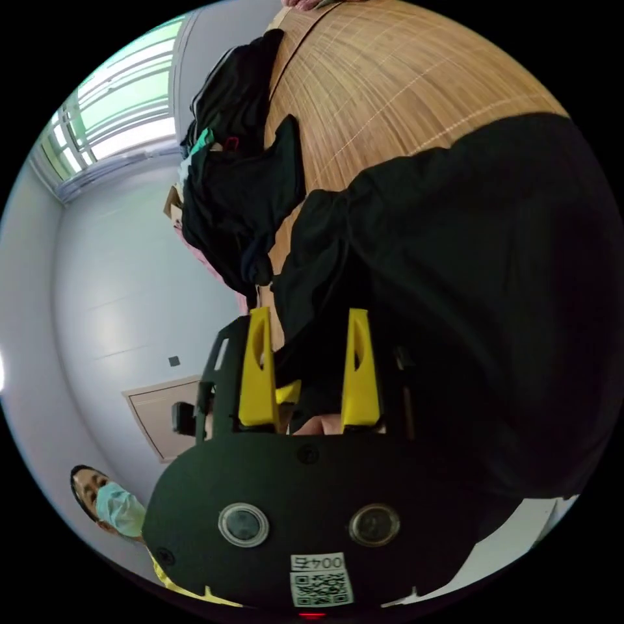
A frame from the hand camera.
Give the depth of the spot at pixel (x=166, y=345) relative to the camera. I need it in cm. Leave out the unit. 149.0
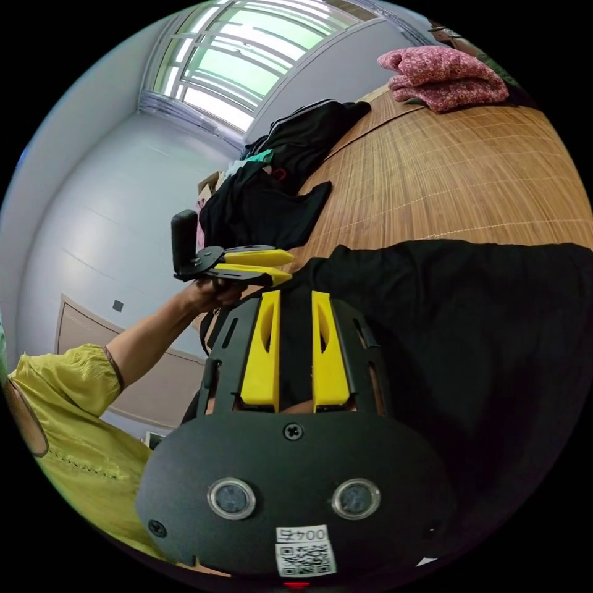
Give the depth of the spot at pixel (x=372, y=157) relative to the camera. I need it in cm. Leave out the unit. 28.3
